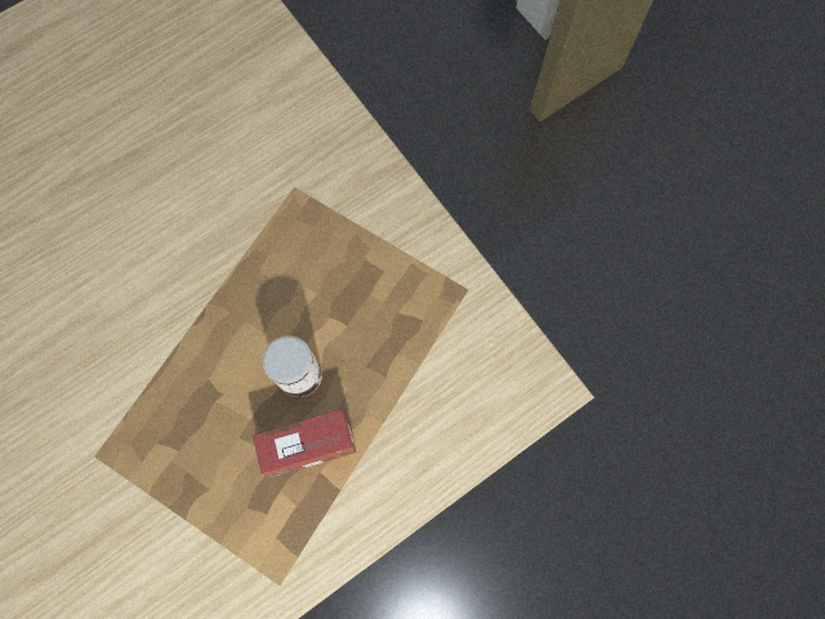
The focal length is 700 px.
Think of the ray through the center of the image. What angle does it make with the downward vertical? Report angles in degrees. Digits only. 16
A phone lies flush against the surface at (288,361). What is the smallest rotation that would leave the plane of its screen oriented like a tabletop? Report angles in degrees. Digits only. 0
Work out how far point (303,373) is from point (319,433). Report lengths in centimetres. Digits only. 9
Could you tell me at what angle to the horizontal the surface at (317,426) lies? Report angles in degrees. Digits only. 0
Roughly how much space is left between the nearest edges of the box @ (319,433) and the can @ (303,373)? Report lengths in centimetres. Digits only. 5
